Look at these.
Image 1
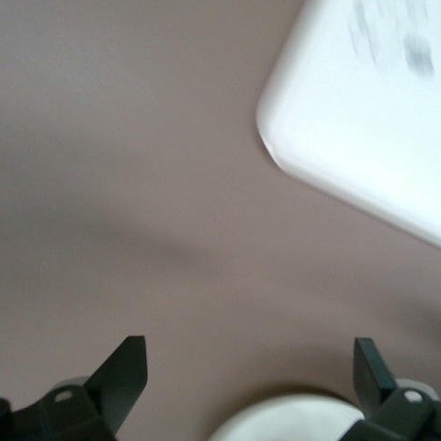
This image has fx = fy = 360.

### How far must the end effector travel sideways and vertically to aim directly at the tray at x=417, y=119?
140 mm right / 143 mm up.

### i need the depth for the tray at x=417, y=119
316 mm.

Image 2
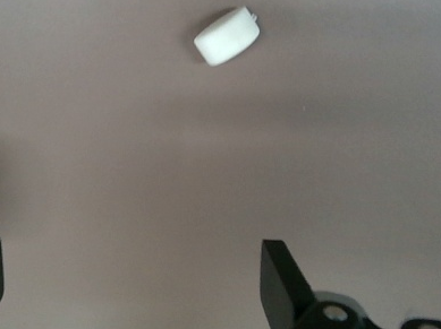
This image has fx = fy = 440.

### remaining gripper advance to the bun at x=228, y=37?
276 mm.

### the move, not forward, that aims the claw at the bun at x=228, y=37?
78 mm right / 99 mm up.

